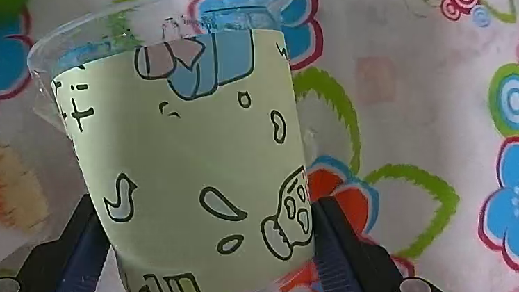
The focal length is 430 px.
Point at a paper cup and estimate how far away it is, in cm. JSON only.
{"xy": [184, 158], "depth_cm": 8.3}
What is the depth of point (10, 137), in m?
0.23
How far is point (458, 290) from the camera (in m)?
0.21
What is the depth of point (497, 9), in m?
0.25
